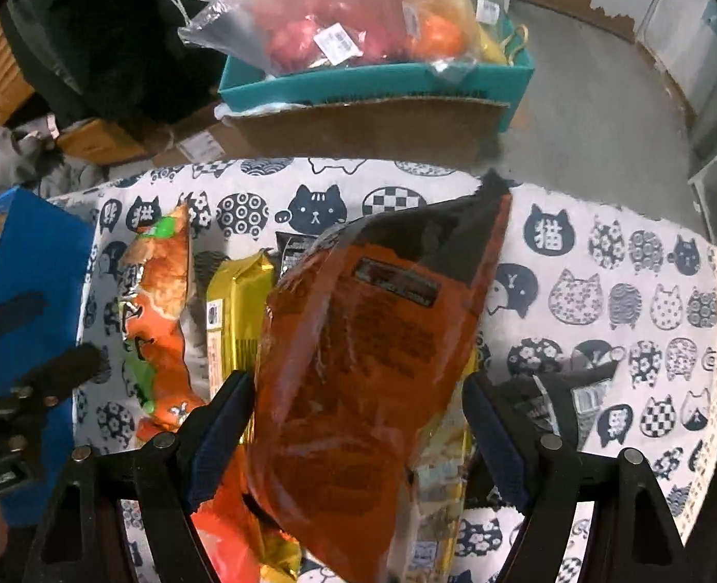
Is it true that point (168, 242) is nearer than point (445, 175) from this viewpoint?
Yes

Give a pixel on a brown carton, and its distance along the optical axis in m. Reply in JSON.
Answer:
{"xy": [373, 131], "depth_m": 0.352}

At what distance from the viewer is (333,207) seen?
0.657ft

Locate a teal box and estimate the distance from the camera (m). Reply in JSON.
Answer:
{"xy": [373, 85], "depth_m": 0.277}

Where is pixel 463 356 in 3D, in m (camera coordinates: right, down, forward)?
(0.034, 0.021, 0.099)

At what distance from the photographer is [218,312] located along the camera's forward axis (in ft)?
0.559

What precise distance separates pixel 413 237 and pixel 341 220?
0.105 meters

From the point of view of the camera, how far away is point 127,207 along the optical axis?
218mm

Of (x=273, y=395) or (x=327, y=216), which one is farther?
(x=327, y=216)

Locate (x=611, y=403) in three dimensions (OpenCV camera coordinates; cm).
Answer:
(18.2, 8.0, 16.5)

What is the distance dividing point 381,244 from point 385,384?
46 millimetres

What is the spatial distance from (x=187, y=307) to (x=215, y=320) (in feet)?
0.065

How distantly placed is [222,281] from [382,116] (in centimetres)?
26.7

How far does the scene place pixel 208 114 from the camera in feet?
1.859

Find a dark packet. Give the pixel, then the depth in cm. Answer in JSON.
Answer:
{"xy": [563, 399], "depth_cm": 13.4}

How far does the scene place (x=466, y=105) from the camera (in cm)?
29.9

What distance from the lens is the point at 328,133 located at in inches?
13.93

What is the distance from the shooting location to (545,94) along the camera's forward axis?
653mm

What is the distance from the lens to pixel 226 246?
21.2 centimetres

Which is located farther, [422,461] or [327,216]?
[327,216]

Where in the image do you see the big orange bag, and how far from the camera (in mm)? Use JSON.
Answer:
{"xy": [373, 368], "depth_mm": 97}
